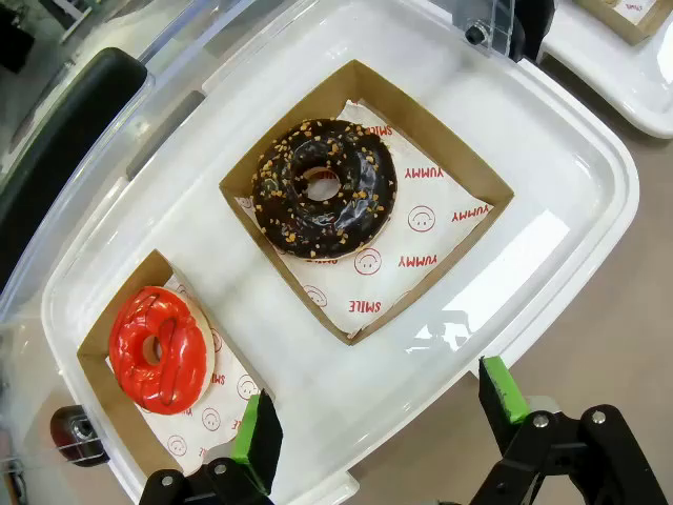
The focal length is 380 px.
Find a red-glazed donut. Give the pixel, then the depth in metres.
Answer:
(161, 349), 0.240 metres

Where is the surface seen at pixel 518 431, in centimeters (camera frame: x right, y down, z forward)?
(4.6, 4.4, 8.2)

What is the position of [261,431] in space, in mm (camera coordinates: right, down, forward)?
(-23, 54, 108)

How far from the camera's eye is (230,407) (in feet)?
0.822

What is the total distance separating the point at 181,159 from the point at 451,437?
11.56 inches

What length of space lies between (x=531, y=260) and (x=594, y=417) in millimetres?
156

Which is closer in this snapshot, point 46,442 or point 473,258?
point 473,258

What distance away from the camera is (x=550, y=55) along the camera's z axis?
9.39 inches

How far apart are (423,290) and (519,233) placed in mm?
74

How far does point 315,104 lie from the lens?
245 mm

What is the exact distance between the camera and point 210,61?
288mm

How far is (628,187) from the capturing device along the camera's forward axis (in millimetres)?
193

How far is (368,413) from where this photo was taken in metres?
0.230

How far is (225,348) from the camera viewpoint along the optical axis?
259 mm

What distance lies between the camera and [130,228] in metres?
0.296

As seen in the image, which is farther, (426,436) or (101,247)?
(101,247)

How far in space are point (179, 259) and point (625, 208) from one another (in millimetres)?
320

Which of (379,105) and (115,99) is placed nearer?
(115,99)
